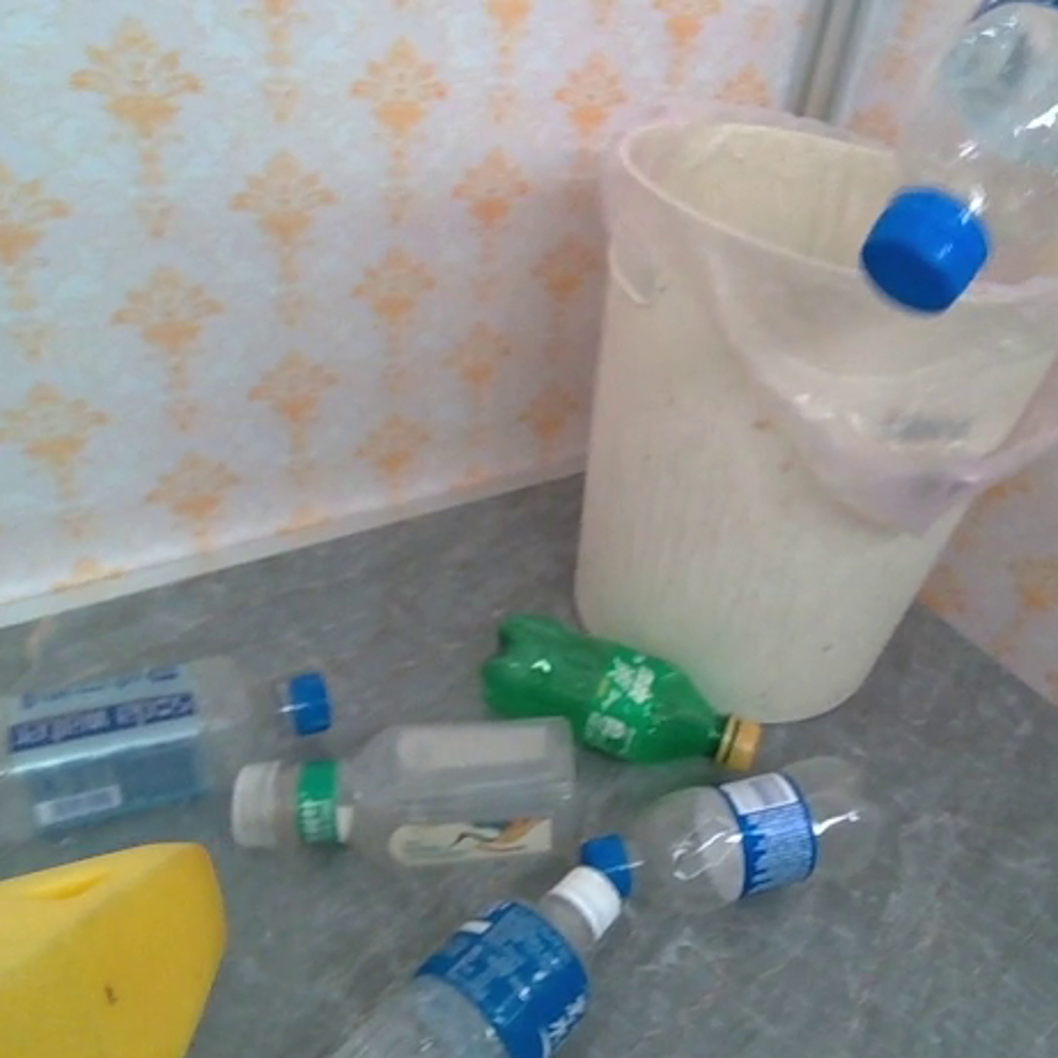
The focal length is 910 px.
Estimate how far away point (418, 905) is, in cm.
43.8
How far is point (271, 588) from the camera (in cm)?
58.9
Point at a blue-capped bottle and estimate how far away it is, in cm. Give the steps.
Location: (76, 756)
Edges: (133, 671), (160, 804)
Size in pixels = sqrt((160 - 133)**2 + (804 - 671)**2) = 136 px
Real size ~ 6.6 cm
Distance = focal length * real size / size in pixels = 910 * 6.6 / 136 = 44.2 cm
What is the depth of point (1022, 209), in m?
0.238
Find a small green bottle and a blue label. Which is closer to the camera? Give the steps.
Small green bottle: pixel (627, 701), depth ~ 49.8 cm
Blue label: pixel (506, 962), depth ~ 35.9 cm
Comparison: 35.9 < 49.8
Closer to the camera: blue label
